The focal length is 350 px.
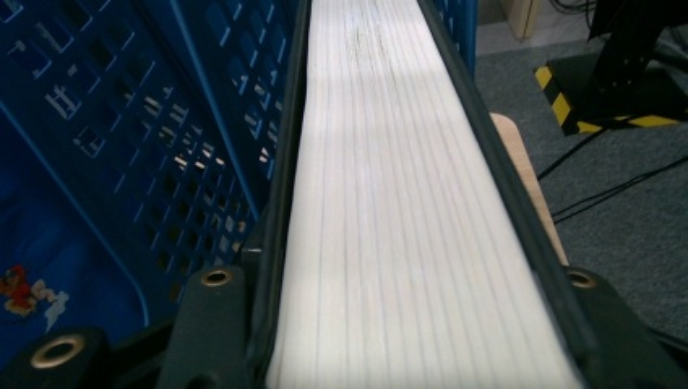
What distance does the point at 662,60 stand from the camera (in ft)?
3.604

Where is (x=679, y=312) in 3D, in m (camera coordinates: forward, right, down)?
(0.754, 0.723, 0.254)

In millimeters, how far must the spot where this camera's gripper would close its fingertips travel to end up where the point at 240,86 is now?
75

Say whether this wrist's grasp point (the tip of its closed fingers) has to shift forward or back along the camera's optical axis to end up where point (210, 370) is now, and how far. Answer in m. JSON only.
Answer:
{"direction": "back", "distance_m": 0.060}

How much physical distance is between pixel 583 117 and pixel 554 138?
0.334ft

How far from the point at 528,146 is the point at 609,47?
36.5cm

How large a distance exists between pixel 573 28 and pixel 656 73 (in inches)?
14.66

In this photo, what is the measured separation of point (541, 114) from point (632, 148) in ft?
0.868

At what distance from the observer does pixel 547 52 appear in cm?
129.6

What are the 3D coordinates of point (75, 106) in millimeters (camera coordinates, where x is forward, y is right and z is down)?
(156, -119, -39)

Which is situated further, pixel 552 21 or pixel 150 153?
pixel 552 21

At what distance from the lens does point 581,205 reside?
3.051 feet

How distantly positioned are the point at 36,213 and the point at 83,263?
0.035 meters

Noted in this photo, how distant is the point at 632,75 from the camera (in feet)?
3.493

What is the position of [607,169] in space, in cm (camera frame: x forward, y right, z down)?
(97.2, 73.6, -6.9)

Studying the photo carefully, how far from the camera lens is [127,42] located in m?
0.186

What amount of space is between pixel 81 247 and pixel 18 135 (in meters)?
0.062

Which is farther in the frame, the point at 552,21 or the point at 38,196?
the point at 552,21

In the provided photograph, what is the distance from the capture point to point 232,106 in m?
0.127

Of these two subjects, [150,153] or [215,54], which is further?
[150,153]

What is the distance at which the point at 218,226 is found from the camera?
0.866ft

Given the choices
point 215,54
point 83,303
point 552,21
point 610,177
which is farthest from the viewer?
point 552,21

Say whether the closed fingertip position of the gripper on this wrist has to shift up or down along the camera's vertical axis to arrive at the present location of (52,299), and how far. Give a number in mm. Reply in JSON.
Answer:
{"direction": "down", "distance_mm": 45}

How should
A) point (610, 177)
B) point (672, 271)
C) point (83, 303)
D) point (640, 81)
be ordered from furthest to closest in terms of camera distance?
1. point (640, 81)
2. point (610, 177)
3. point (672, 271)
4. point (83, 303)

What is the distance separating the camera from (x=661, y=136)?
0.992m

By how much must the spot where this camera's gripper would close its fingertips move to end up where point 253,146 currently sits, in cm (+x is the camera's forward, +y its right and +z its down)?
(3.0, -4.5, -2.6)

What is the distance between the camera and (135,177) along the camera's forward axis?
187 mm
